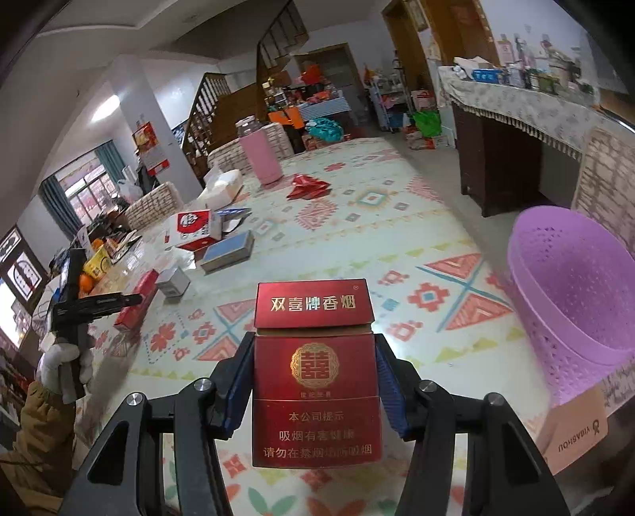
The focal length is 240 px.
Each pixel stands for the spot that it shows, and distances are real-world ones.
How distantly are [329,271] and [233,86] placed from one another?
5.917m

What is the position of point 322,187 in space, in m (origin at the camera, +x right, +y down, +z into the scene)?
(0.016, -0.162, 0.435)

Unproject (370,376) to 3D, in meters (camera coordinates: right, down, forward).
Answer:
(0.025, 0.044, 0.096)

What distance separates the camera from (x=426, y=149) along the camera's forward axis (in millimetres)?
2467

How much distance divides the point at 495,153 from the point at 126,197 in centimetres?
396.2

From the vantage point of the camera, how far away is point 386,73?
2.727 m

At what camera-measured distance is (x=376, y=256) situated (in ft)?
0.862

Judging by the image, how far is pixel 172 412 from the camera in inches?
2.45

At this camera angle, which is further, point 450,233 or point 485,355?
point 450,233

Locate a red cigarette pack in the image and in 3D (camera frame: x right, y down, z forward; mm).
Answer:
(316, 381), at (1, 45, 95)

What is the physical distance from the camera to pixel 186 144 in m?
2.925

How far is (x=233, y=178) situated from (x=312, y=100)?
106.19 inches

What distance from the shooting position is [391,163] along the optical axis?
44.7 centimetres

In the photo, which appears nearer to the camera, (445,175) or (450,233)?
(450,233)

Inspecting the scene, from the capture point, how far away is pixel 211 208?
59.2 cm

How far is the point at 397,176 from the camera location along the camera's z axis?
1.287 feet

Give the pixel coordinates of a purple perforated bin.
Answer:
[576,302]

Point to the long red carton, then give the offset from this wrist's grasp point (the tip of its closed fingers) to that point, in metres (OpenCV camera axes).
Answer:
(135, 304), offset (-0.302, 0.015, 0.201)

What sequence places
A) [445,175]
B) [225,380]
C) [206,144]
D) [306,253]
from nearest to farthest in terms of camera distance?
1. [225,380]
2. [306,253]
3. [445,175]
4. [206,144]

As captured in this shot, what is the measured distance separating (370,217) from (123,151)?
7703 millimetres
